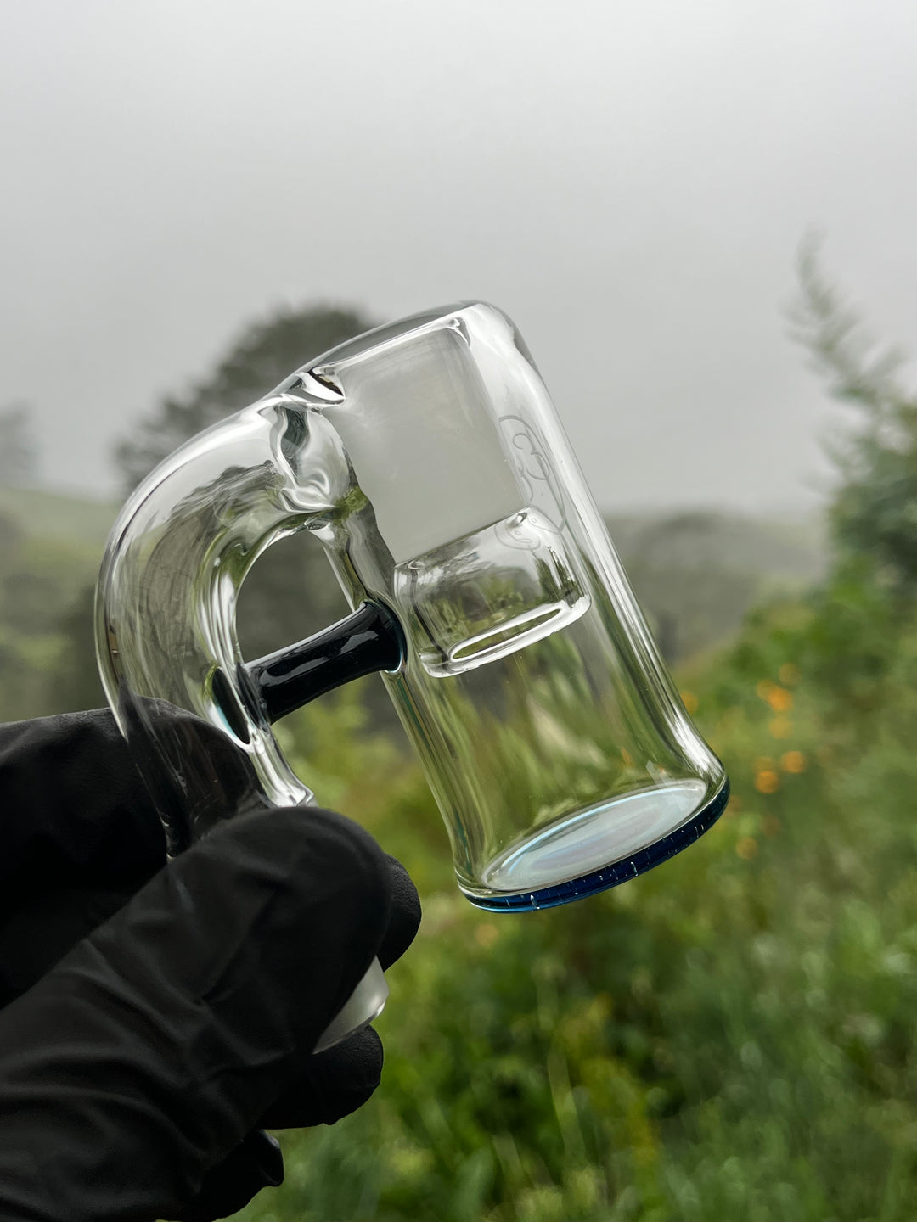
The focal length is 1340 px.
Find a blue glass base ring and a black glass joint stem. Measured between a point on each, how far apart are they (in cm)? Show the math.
Blue glass base ring: pixel (592, 877), depth ≈ 15.2 cm
Black glass joint stem: pixel (328, 660), depth ≈ 15.9 cm
Difference in the image plane ≈ 3.9 cm
Depth difference = 15.9 − 15.2 = 0.7 cm
Distance = √(difference in the image plane² + depth difference²) = √(3.9² + 0.7²) = 4.0 cm
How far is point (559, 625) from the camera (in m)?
0.151
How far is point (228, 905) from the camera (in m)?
0.146
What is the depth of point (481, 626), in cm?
14.9
